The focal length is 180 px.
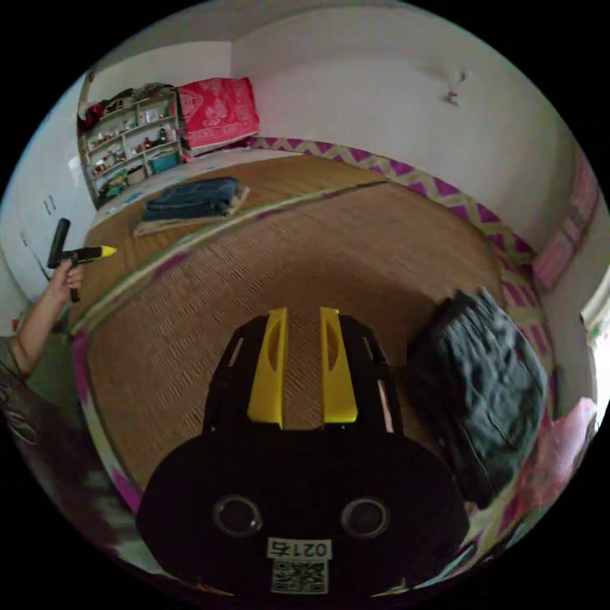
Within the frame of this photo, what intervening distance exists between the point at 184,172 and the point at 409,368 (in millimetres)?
2368

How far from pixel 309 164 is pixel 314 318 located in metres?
1.600

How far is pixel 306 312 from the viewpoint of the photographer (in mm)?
402

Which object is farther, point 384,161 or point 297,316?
point 384,161

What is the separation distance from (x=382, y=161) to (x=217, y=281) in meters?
1.946

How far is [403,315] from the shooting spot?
1.396 ft

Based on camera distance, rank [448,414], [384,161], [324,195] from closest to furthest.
[448,414]
[324,195]
[384,161]

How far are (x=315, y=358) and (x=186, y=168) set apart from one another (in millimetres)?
2504

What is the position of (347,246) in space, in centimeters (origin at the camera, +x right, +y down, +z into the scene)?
(13.4, -21.1, 57.1)

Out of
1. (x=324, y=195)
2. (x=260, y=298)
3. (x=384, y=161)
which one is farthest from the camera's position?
(x=384, y=161)

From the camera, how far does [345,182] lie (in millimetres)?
1052

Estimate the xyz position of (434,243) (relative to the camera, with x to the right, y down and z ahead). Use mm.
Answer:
(604, -320, 700)

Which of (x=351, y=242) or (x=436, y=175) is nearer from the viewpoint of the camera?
(x=351, y=242)

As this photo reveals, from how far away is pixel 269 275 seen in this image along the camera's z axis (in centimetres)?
45.9

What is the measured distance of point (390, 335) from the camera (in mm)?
386

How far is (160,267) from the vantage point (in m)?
0.447

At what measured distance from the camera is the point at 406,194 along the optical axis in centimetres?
113.5

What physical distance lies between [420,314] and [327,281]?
0.270 meters

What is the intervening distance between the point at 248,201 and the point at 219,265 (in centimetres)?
46.3

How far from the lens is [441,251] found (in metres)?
0.667

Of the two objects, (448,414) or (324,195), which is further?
(324,195)

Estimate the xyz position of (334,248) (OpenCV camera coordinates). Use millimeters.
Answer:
(87, -201, 559)

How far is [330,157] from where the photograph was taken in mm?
1627
